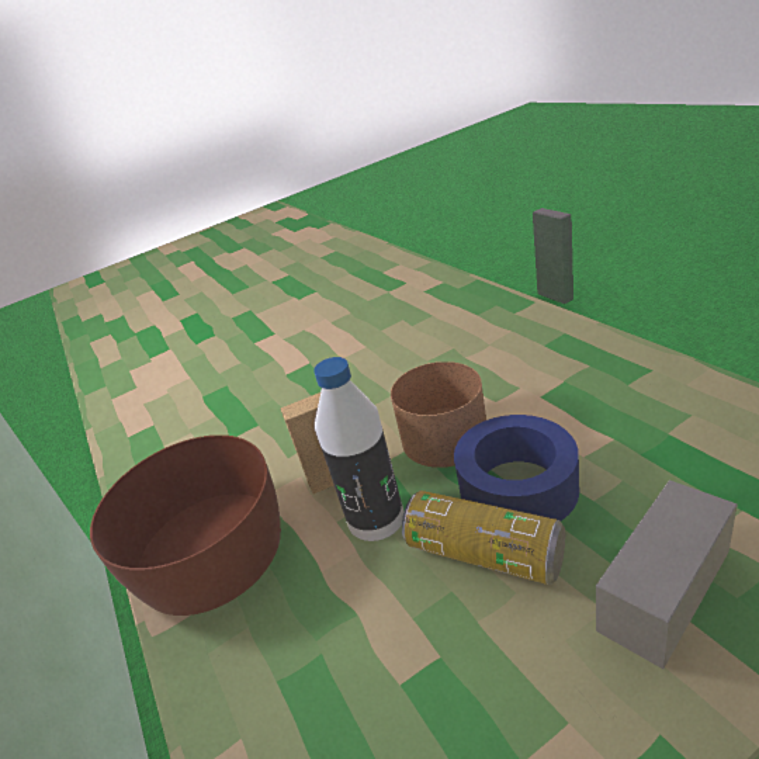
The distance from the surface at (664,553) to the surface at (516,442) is 7.7 in.
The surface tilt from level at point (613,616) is 90°.
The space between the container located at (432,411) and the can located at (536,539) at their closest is 2.8 in.
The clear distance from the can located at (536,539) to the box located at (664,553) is 1.6 in.
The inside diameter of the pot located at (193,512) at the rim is 6.9 in.
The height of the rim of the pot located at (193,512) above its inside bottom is 3.1 in.
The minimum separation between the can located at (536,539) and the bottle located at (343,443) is 0.8 in.
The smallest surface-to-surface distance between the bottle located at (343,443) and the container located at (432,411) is 2.2 in.
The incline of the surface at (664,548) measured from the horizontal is 0°.
